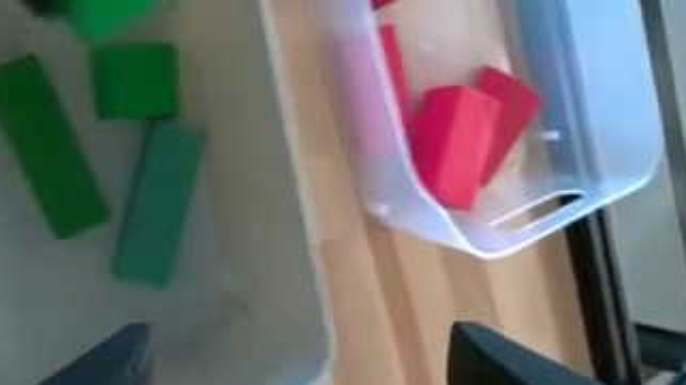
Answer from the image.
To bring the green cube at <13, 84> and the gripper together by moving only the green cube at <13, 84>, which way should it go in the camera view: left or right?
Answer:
Right.
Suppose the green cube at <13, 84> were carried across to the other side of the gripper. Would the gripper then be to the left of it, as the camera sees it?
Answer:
Yes.
